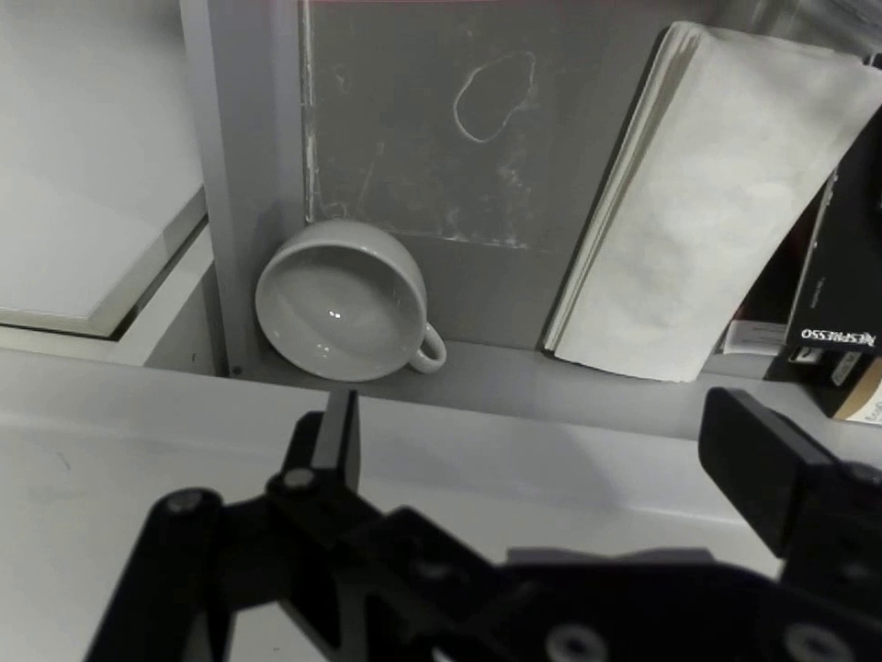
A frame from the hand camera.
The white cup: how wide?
10 cm.

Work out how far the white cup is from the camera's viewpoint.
39 cm.

